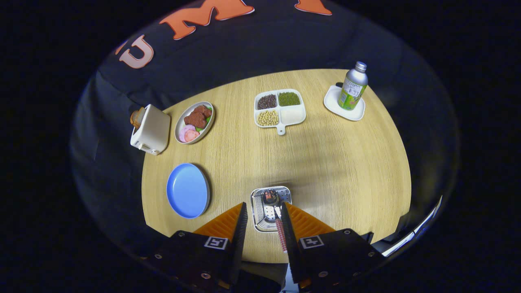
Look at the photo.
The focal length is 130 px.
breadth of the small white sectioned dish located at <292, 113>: 15 cm.
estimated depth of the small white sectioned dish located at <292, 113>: 36 cm.
